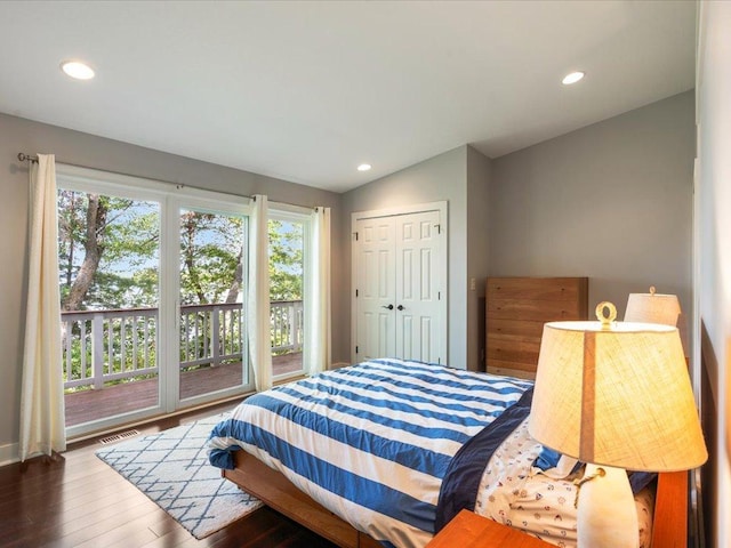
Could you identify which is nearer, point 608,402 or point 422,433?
point 608,402

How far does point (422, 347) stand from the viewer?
14.1 ft

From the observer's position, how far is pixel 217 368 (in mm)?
4184

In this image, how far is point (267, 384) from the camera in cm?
404

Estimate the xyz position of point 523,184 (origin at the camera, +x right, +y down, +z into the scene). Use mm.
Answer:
(1697, -962, 4266)

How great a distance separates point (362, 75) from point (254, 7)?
33.3 inches

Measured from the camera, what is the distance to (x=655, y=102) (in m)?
3.57

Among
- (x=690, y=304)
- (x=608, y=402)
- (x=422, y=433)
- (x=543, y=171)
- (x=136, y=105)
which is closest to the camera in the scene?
(x=608, y=402)

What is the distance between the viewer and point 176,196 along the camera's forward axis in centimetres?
350

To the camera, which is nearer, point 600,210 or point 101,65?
point 101,65

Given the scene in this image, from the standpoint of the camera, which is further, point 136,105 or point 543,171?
point 543,171

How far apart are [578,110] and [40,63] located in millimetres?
3890

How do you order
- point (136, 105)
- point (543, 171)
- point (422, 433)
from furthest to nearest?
point (543, 171), point (136, 105), point (422, 433)

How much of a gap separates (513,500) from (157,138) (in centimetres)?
338

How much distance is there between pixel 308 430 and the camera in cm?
181

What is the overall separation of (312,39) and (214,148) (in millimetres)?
1644

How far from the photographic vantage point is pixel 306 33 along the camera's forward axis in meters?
2.14

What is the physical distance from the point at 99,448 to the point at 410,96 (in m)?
3.38

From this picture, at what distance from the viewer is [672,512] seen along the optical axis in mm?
1021

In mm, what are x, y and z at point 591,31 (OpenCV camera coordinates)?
(1349, -1452, 2379)

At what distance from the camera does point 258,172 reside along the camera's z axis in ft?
13.5

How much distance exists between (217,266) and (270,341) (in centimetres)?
92

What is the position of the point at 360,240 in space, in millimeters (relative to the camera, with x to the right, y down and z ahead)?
(-63, -412, 4859)
